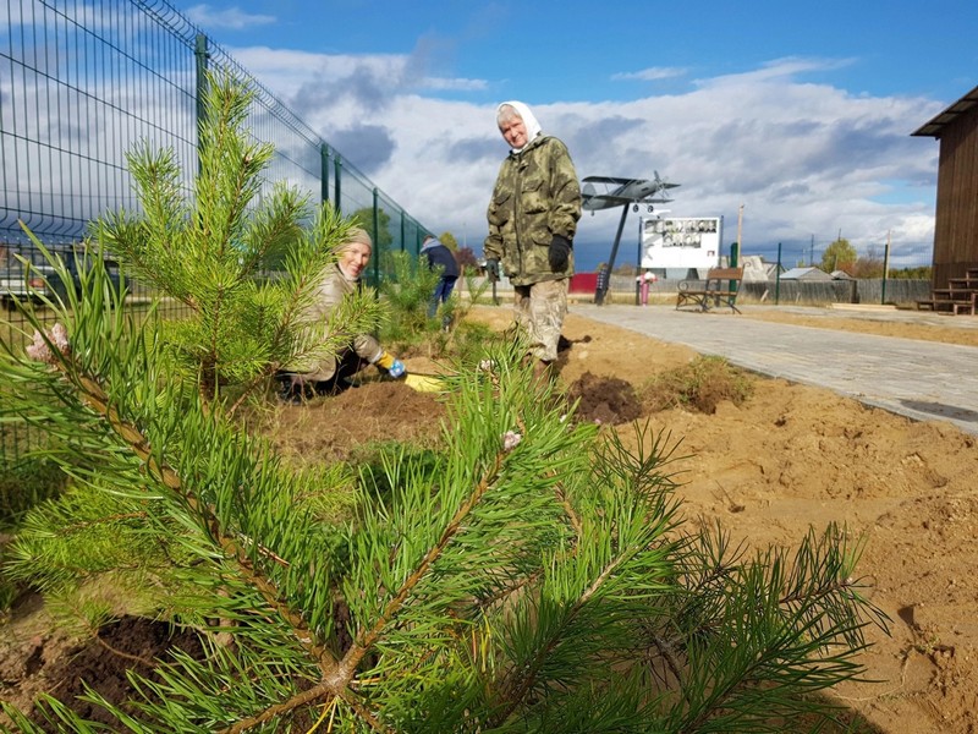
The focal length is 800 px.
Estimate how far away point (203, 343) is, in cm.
185.6
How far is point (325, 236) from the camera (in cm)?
185.4
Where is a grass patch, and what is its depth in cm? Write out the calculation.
Pixel: (698, 385)
Opposite edges: (642, 394), (752, 379)
Size in the image = √((752 − 642)² + (394 − 379)²) = 111 px
Real size ≈ 61.6 cm
Depth = focal length × real size / size in the image = 800 × 61.6 / 111 = 444.0 cm
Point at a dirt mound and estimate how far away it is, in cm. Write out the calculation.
Pixel: (604, 400)
Opposite edges: (567, 390), (641, 410)
Size in the image = √((641 − 567)² + (410 − 390)²) = 77 px
Real size ≈ 41.7 cm
Depth = focal length × real size / size in the image = 800 × 41.7 / 77 = 433.2 cm
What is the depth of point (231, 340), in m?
1.868
